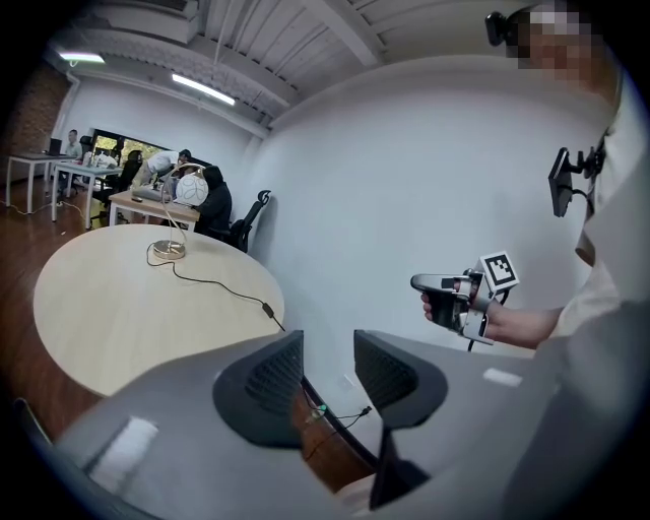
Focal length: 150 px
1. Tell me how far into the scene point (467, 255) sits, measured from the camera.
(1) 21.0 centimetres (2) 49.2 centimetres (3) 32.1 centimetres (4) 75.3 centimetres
(2) 49.2 centimetres
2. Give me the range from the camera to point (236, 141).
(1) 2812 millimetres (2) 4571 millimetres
(1) 2812 millimetres
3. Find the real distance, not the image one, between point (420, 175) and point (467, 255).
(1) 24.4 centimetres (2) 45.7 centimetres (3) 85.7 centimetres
(2) 45.7 centimetres
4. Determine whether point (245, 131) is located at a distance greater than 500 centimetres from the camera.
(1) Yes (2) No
(2) No
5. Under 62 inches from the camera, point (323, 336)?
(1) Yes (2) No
(1) Yes
